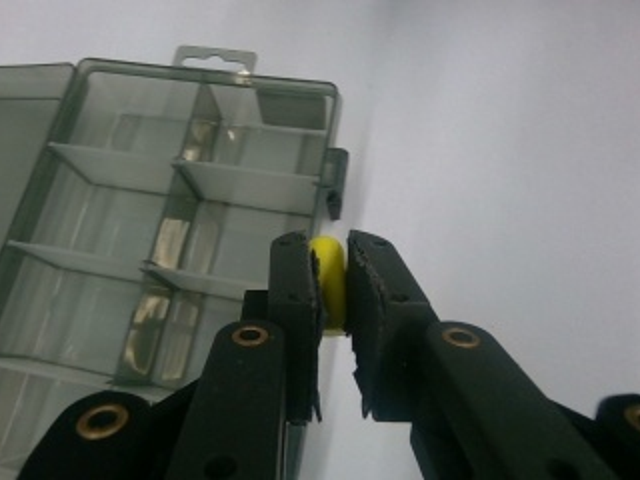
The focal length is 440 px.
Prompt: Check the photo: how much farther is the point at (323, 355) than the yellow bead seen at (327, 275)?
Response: 11.1 cm

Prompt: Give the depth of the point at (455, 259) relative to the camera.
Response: 21.7 cm

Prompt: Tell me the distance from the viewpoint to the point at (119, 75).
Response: 20.9 cm

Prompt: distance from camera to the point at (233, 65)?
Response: 21.4 cm

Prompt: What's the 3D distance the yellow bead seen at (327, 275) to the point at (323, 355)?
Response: 12.1 cm

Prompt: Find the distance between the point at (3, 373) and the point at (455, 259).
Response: 22.6 cm

